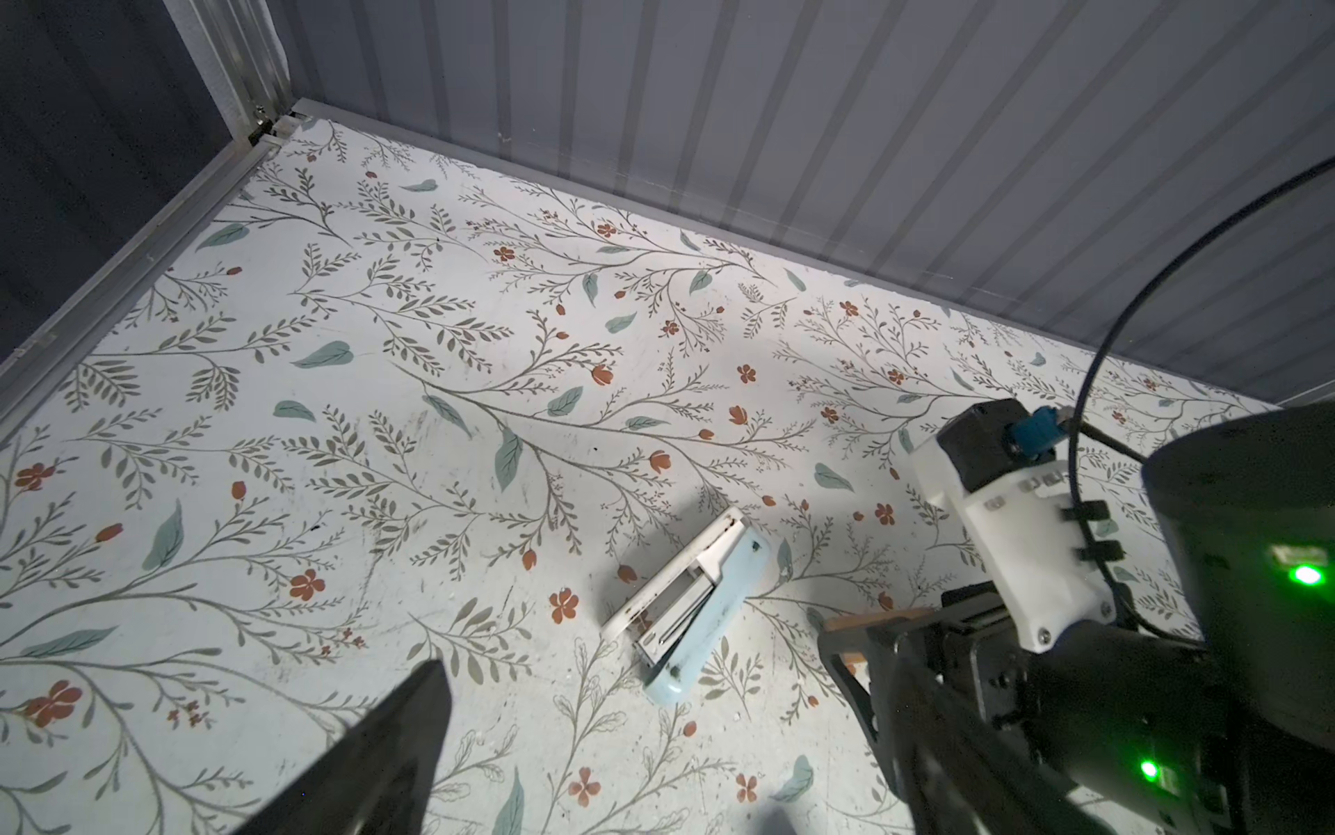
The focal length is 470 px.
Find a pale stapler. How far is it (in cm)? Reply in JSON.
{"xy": [688, 601], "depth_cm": 25.4}
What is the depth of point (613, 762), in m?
0.233
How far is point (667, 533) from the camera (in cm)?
29.7
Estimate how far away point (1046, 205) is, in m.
0.435
